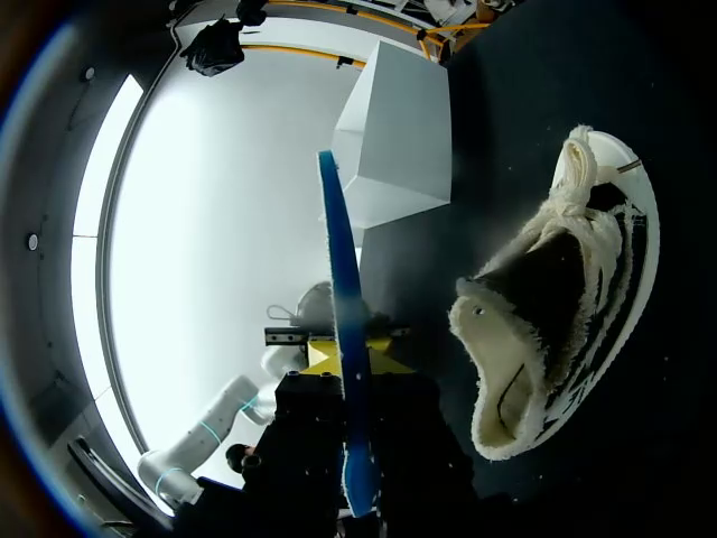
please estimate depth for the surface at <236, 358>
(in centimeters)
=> 132.9 cm
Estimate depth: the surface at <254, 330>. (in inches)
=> 54.2 in
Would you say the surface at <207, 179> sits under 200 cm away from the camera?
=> yes
